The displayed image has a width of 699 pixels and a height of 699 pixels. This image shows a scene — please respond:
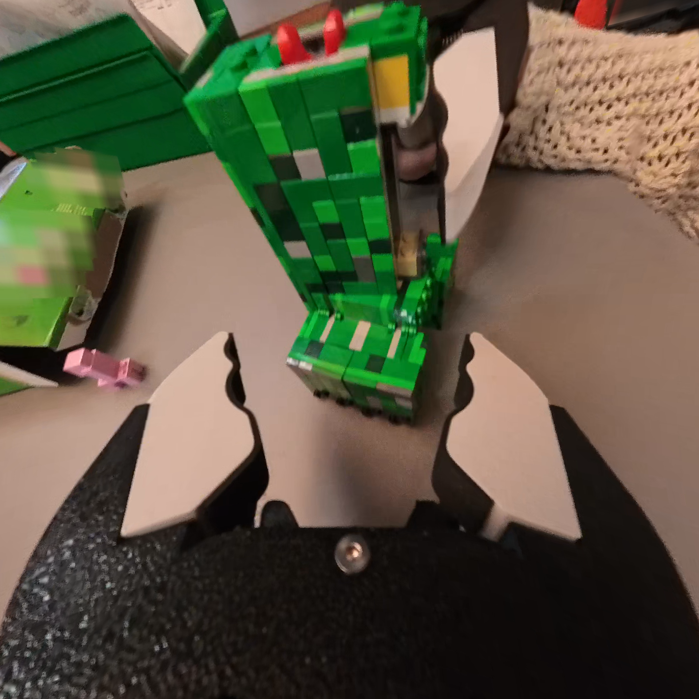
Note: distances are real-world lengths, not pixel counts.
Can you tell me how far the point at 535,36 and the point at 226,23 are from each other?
0.420 m

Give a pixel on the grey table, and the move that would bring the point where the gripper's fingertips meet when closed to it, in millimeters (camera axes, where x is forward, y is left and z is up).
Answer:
(567, 340), offset (25, -125, -4)

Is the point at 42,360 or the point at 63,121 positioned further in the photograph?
the point at 63,121

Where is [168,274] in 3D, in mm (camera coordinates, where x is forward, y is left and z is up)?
(281, 173, 72)

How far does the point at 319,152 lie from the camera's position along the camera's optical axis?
0.270 feet

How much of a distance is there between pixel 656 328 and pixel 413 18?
0.627ft

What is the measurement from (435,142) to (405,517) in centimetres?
22.6

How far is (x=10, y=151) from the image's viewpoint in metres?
0.552

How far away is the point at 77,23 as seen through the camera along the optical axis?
275 mm

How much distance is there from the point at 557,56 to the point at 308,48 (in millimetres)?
229

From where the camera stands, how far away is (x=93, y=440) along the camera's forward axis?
0.210 m

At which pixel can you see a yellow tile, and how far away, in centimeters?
(390,83), 7.2 centimeters

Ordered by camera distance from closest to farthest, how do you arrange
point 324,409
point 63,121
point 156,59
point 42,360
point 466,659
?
point 466,659, point 324,409, point 42,360, point 156,59, point 63,121

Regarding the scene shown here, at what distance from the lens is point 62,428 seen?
0.221 metres

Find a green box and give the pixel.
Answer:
[49, 245]

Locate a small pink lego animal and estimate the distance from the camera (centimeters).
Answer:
(102, 368), 20.7 centimeters

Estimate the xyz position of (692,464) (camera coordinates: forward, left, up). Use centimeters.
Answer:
(13.1, -15.3, -5.1)

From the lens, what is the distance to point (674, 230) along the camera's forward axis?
0.186 metres

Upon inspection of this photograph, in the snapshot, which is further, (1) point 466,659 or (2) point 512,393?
(2) point 512,393

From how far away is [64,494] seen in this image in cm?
19.4

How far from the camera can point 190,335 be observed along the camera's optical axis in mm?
238
